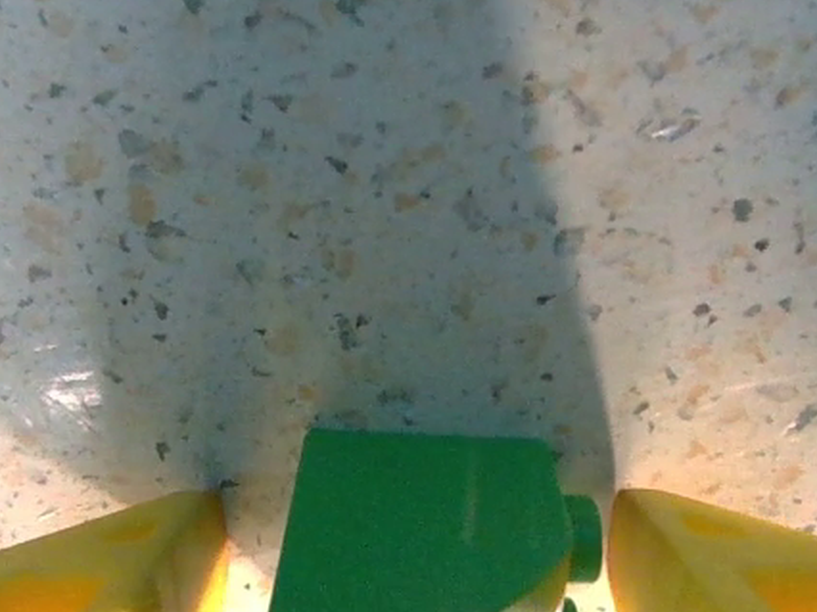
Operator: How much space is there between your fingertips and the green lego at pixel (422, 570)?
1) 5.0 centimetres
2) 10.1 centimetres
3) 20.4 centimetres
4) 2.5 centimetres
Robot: 4)
